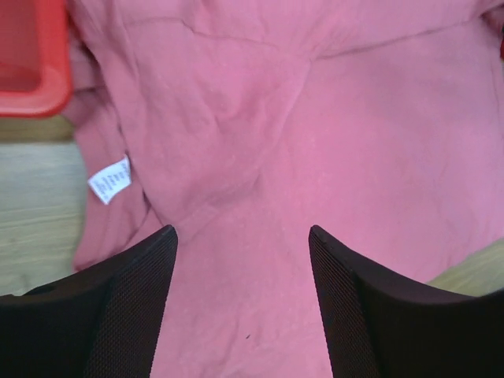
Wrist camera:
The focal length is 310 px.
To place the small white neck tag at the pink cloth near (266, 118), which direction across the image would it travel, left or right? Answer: right
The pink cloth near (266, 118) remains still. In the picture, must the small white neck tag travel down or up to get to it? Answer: up
